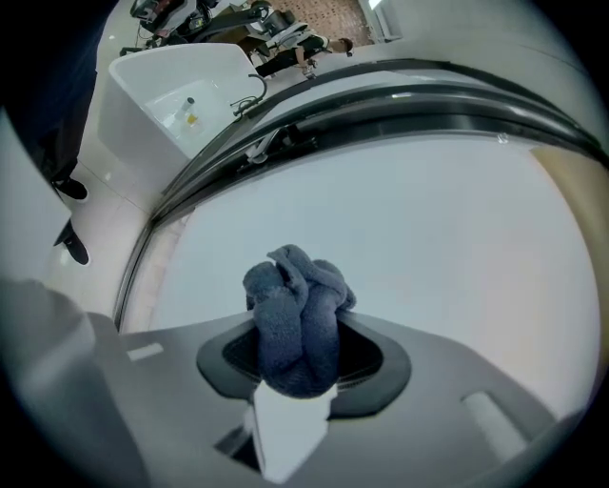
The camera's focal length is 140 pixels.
1. Does the bunched blue cloth at 298,324 appear closer to the camera than the point at 315,108 in this picture?
yes
2. Judging from the image, how far is the bunched blue cloth at 298,324 from the point at 315,108?
37.7 centimetres
3. I need to know which is nearer the camera, the point at 306,315 or the point at 179,192.
the point at 306,315
4. What's the range from the camera to the point at 225,335?
5.8 centimetres
5. Estimate how far from the lens the point at 265,331 is.
7.0 centimetres
6. Distance from camera: which is greater, the point at 222,289 or the point at 289,255?
the point at 222,289
7. Measure the straight-line distance from the point at 225,335 to the point at 306,315.
4.5 centimetres
